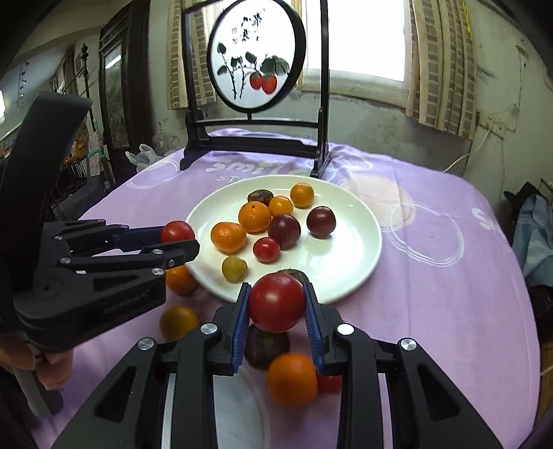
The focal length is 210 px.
Question: open gripper how much for the smaller red tomato @ (265, 248)?
Answer: roughly 1.2 inches

Question: What's the camera's distance to the white plate?
Answer: roughly 9.6 inches

Question: Let me know the depth of the smaller red tomato @ (265, 248).
Answer: roughly 9.3 inches

